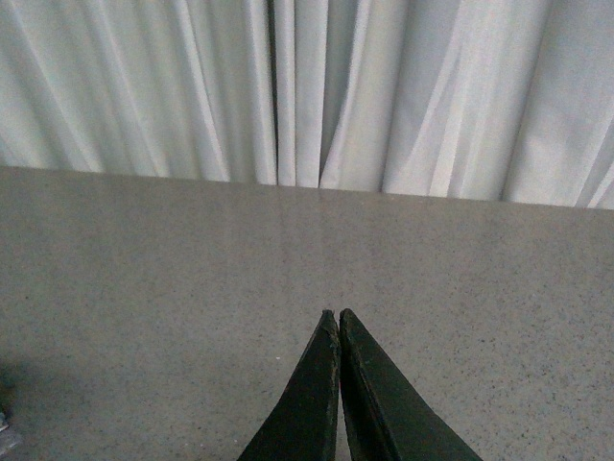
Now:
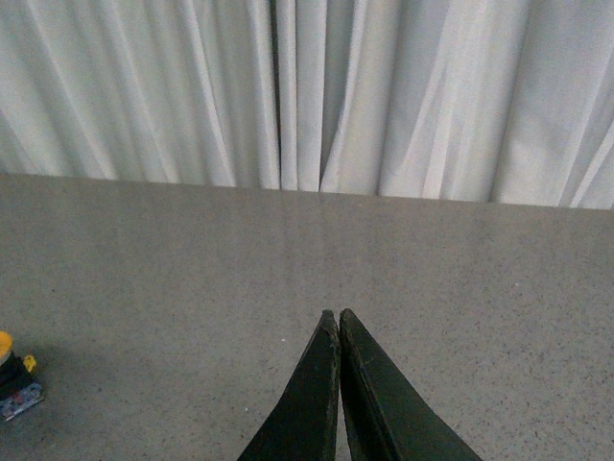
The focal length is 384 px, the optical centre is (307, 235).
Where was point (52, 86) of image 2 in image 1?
[31, 72]
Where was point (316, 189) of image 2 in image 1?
[315, 185]
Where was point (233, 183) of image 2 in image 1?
[227, 178]
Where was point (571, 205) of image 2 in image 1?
[589, 205]
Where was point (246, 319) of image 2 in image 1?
[237, 333]
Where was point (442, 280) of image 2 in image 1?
[453, 290]
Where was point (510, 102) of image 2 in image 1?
[528, 94]
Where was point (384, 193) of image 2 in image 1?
[388, 190]
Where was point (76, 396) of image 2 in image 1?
[44, 424]
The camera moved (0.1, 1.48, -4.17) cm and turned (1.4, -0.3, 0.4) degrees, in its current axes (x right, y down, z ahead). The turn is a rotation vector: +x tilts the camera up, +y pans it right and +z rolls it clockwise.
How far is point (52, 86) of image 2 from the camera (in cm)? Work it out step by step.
Match in image 1: (31, 72)
Lens distortion: small
With the camera's turn undone = (31, 72) rotated by (-1.4, 0.3, -0.4) degrees = (36, 85)
Parallax in x = 36 - 52 = -16 px
Pixels from centre = 36 - 307 = -271 px
Depth = (focal length * move right - pixels from centre * move ahead) / parallax = (384 * 0.1 - (-271) * (-4.17)) / (-16) = (38.4 - 1130.07) / (-16) = -1091.67 / (-16) = 68.2 cm
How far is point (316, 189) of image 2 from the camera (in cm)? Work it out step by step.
Match in image 1: (315, 185)
Lens distortion: small
With the camera's turn undone = (315, 185) rotated by (-1.4, 0.3, -0.4) degrees = (317, 194)
Parallax in y = 194 - 189 = 5 px, too small to triangulate
Depth by eye ≈ 68.5 cm
